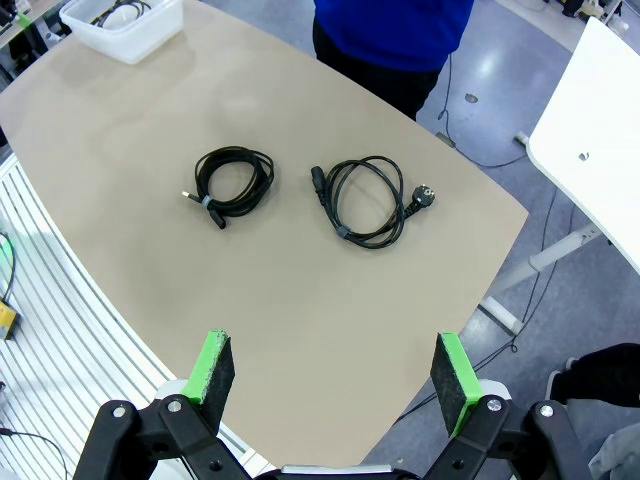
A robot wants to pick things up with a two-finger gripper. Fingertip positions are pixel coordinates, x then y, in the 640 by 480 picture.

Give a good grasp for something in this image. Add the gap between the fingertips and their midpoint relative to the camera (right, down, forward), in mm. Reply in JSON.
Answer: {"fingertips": [[383, 200], [398, 186]], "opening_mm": 39, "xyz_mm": [114, -88, 582]}

